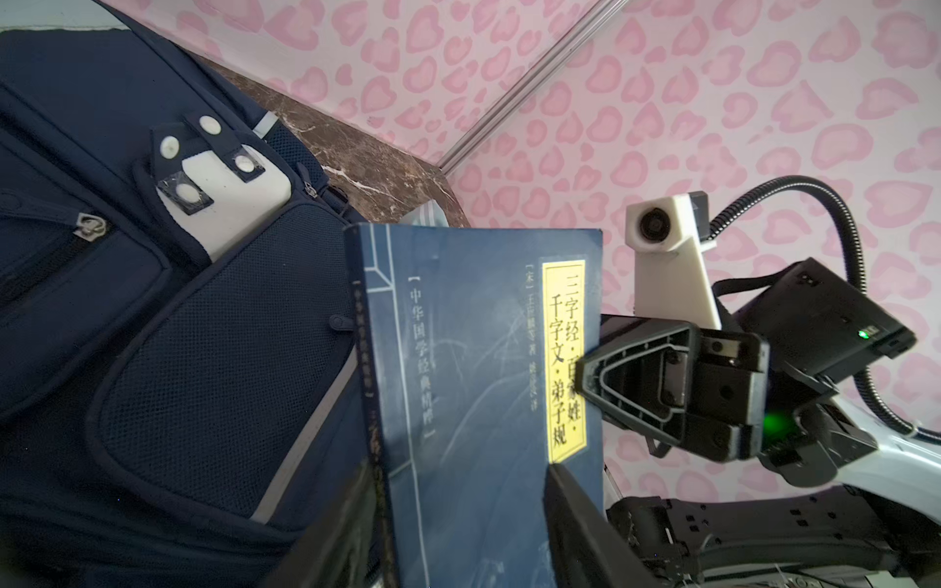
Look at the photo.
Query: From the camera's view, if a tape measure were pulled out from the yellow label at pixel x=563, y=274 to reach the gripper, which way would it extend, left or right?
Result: Left
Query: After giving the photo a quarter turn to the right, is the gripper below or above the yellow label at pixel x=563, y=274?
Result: Above
